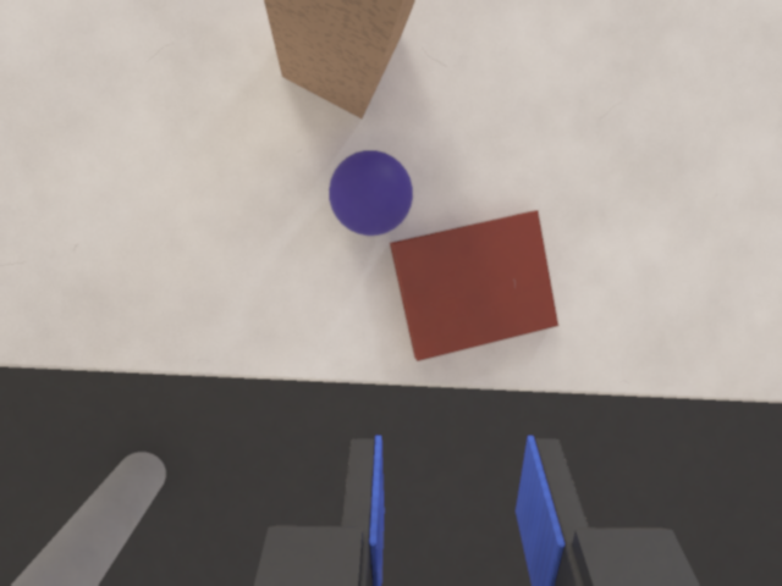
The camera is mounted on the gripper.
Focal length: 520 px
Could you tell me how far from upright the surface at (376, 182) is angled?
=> 80 deg.
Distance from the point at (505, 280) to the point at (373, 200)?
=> 0.085 meters.
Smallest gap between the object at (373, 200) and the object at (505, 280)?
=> 0.008 meters.
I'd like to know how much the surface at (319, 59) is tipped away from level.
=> 90 deg.
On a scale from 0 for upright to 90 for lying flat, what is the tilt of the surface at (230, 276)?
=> 90 deg.
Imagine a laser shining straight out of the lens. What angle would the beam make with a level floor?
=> 80 deg.
